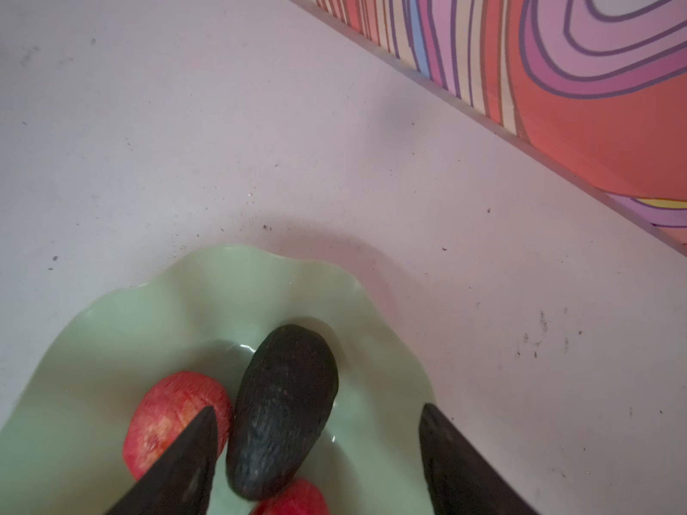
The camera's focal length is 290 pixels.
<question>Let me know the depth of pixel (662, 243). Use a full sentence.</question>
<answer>The distance from the camera to pixel (662, 243) is 32.6 cm.</answer>
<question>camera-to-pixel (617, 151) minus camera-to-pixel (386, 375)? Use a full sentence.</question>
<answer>The camera's distance to pixel (617, 151) is greater than its distance to pixel (386, 375) by 13.9 cm.</answer>
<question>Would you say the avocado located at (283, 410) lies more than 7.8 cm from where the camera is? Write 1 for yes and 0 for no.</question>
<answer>1</answer>
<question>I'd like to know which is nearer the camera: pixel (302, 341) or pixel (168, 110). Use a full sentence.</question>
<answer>Of the two, pixel (302, 341) and pixel (168, 110), the one nearest the camera is pixel (302, 341).</answer>
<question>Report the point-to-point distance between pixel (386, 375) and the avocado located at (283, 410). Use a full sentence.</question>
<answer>The direct distance between pixel (386, 375) and the avocado located at (283, 410) works out to 6.2 cm.</answer>
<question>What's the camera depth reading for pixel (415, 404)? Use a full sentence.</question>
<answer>Pixel (415, 404) appears at a camera distance of 16.6 cm.</answer>
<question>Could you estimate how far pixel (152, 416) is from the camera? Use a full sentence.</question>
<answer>The distance from the camera to pixel (152, 416) is 14.5 cm.</answer>
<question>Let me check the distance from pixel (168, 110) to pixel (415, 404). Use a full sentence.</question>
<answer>The 3D distance between pixel (168, 110) and pixel (415, 404) comes to 27.6 cm.</answer>
